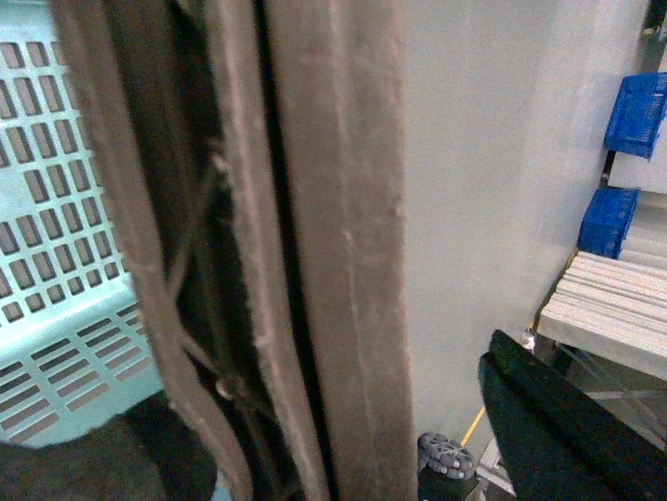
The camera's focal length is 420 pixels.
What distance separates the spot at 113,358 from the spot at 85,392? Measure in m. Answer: 0.027 meters
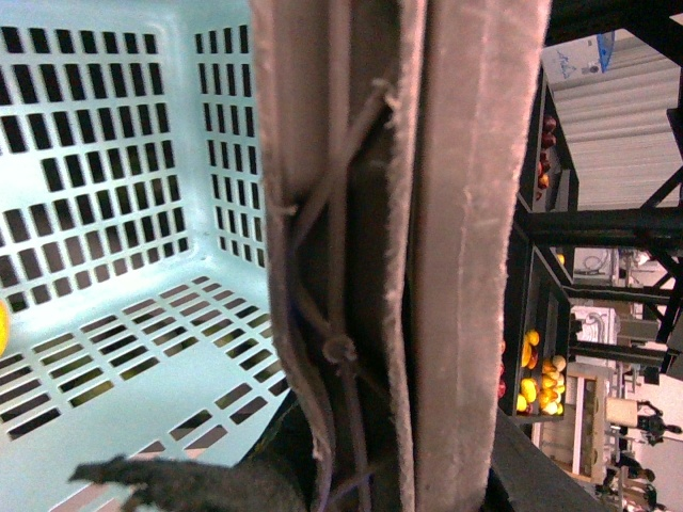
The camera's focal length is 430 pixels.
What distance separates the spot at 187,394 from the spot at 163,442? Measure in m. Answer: 0.033 meters
